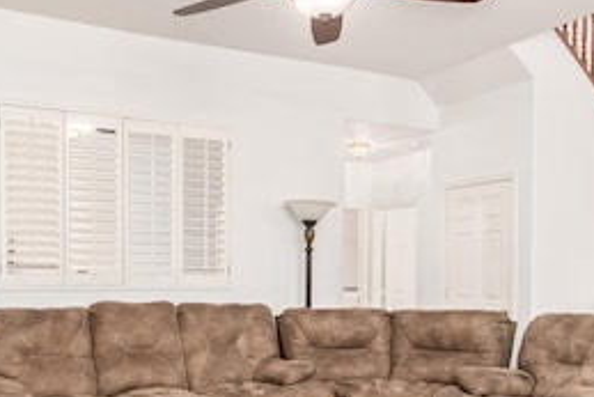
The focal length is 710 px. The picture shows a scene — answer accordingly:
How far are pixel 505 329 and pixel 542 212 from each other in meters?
1.53

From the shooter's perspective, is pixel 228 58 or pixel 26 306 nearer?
pixel 26 306

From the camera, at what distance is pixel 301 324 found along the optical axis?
16.6 ft

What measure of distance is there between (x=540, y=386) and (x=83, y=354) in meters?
2.78

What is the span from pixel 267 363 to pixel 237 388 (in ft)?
1.22

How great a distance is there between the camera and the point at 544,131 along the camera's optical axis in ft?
19.8

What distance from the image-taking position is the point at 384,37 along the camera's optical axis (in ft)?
18.2

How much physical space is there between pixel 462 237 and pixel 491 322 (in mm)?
1847

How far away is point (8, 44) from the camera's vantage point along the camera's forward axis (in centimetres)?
482

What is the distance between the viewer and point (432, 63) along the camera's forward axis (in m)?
6.23

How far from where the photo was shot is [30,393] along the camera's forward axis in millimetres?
3795

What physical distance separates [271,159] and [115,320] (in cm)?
210

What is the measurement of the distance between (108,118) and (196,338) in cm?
175

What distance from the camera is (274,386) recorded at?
4502 millimetres

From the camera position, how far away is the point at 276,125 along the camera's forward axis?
5983 mm

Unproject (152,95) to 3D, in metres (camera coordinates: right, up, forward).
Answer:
(-1.11, 0.76, 5.39)

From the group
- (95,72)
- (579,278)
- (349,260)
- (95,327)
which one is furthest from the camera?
(349,260)

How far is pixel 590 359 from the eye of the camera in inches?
162

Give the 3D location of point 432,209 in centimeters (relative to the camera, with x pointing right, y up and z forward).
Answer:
(128, -14, 695)

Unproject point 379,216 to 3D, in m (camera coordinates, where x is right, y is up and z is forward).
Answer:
(0.95, -0.25, 8.52)

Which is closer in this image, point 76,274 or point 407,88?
point 76,274

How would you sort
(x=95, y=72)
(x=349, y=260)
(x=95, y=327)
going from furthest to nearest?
(x=349, y=260)
(x=95, y=72)
(x=95, y=327)
